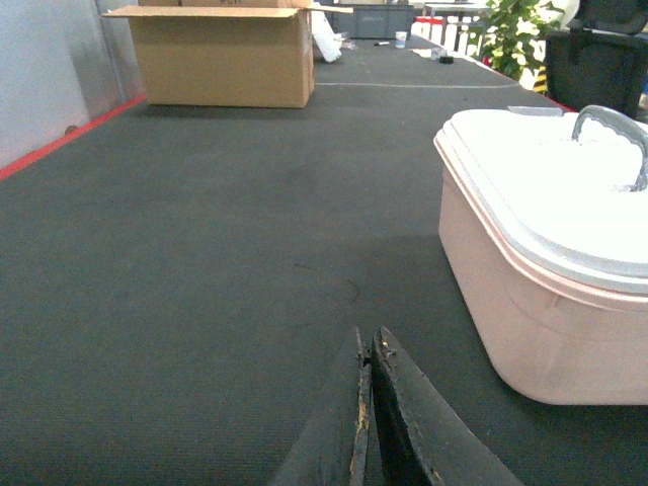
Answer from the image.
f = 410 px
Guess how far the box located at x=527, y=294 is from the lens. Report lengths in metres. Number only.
0.277
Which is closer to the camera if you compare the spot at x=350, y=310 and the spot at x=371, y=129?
spot at x=350, y=310
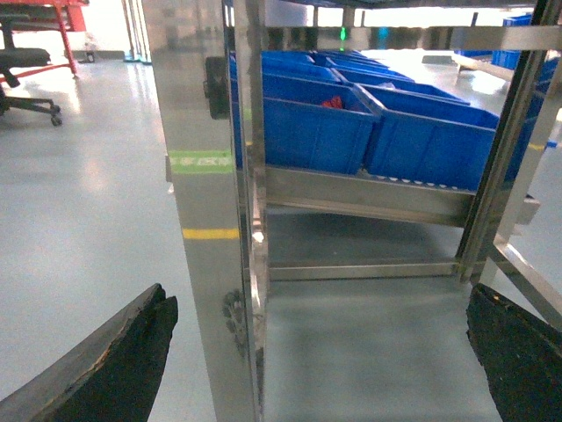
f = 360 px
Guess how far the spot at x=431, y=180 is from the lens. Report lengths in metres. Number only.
0.965
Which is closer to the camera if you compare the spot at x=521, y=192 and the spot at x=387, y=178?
spot at x=521, y=192
